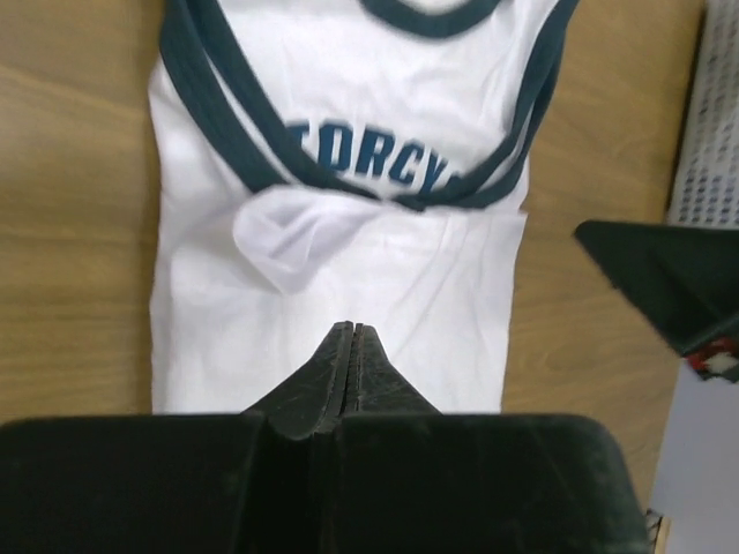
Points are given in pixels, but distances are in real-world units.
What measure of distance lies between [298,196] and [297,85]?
0.191ft

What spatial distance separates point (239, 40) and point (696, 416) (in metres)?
0.770

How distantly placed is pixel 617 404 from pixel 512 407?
21.6 cm

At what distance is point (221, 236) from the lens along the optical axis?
0.620 ft

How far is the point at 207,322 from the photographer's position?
7.75 inches

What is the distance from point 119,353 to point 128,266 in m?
0.038

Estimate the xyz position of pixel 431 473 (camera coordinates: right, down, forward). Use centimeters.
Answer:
(0.4, 1.3, 3.2)

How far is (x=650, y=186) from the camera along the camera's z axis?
0.477m

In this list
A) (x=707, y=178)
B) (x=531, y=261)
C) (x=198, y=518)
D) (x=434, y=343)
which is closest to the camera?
(x=198, y=518)

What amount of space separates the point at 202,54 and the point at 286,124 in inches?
1.97

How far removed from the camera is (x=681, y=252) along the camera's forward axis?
213 mm

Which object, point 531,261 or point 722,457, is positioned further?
point 722,457

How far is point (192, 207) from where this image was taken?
0.189 m

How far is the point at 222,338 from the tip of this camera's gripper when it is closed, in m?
0.081

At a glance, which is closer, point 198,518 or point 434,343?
point 198,518

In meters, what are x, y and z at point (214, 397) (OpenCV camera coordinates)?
(-0.071, 0.051, 0.203)

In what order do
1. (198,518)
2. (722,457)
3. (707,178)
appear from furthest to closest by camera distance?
(722,457) > (707,178) > (198,518)

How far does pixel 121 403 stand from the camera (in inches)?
7.73

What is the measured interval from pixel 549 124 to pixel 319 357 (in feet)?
1.040

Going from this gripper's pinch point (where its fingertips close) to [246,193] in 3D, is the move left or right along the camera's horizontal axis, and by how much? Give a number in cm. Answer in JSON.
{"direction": "left", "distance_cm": 4.9}

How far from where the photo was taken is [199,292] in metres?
0.193

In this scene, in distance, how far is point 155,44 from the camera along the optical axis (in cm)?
18.1

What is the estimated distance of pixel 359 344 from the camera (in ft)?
0.393

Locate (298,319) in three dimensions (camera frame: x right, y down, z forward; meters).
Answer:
(-0.036, 0.017, 0.222)

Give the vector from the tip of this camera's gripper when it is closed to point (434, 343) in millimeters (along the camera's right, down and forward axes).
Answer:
(46, 23, 143)

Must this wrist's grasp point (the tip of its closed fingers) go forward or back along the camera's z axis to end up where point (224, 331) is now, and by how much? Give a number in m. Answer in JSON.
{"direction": "forward", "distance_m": 0.052}

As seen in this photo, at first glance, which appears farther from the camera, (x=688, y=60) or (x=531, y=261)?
(x=688, y=60)
